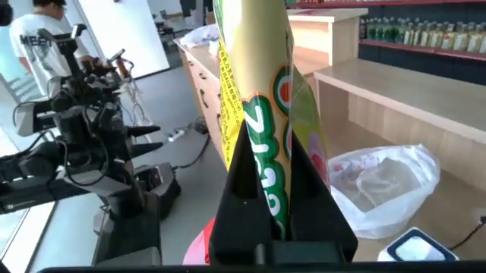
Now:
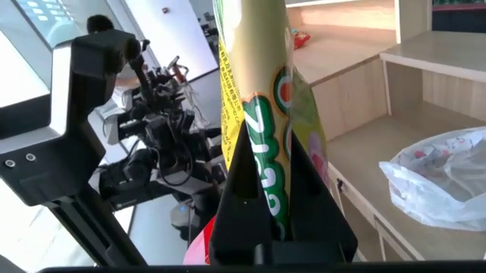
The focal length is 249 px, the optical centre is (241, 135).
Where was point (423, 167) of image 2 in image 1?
[340, 179]
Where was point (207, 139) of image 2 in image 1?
[131, 136]
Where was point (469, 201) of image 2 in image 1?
[370, 211]
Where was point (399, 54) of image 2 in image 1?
[330, 75]
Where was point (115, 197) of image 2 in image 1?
[5, 196]
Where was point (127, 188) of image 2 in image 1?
[24, 186]
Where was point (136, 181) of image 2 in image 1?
[36, 179]
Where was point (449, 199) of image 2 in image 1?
[354, 209]
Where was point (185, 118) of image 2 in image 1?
[104, 112]
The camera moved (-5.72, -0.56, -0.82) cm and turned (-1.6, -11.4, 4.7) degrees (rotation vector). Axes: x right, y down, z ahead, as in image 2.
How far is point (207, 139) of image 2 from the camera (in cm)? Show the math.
Same point in image 1: (131, 136)
Lens distortion: small
With the camera's turn undone = (131, 136) rotated by (1.6, 11.4, -4.7) degrees = (186, 136)
Parallax in x = 186 - 207 = -21 px
Pixels from centre = 186 - 241 = -55 px
Depth = (focal length * move right - pixels from centre * move ahead) / parallax = (249 * (-5.72) - (-55) * (-0.82)) / (-21) = (-1424.28 - 45.1) / (-21) = -1469.38 / (-21) = 70.0 cm
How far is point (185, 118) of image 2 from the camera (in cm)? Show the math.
Same point in image 1: (104, 112)
Lens distortion: small
With the camera's turn undone = (104, 112) rotated by (1.6, 11.4, -4.7) degrees = (161, 116)
Parallax in x = 161 - 185 = -24 px
Pixels from centre = 161 - 241 = -80 px
Depth = (focal length * move right - pixels from centre * move ahead) / parallax = (249 * (-5.72) - (-80) * (-0.82)) / (-24) = (-1424.28 - 65.6) / (-24) = -1489.88 / (-24) = 62.1 cm
